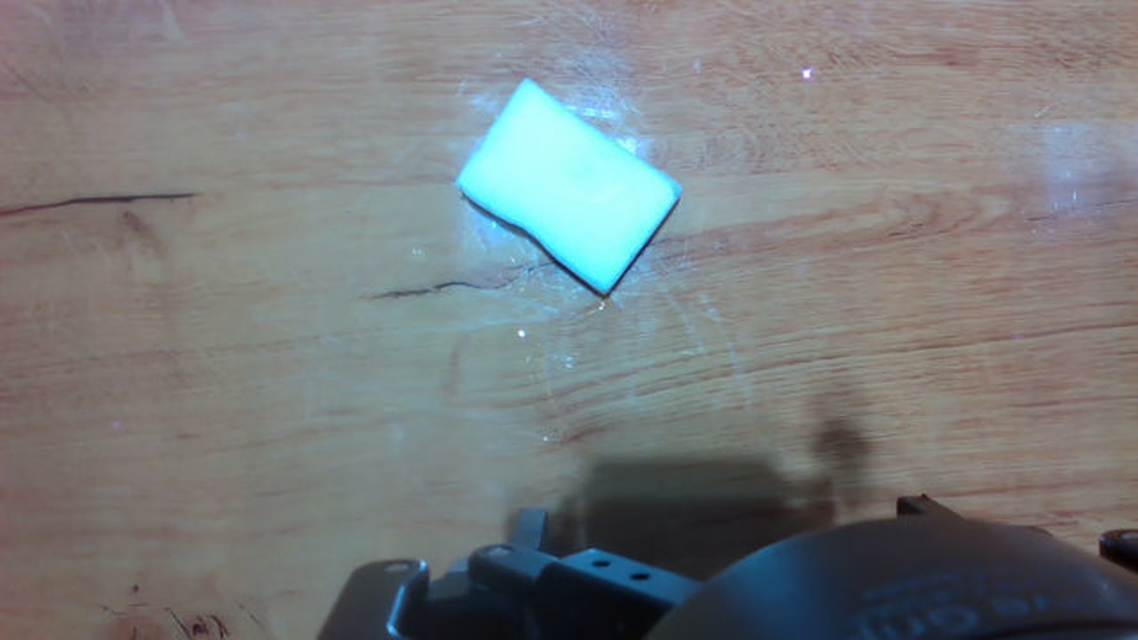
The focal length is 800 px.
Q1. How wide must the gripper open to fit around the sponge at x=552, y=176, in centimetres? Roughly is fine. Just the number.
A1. 6

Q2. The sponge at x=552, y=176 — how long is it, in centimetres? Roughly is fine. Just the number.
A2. 9

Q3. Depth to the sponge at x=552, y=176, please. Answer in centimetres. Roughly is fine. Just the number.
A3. 40

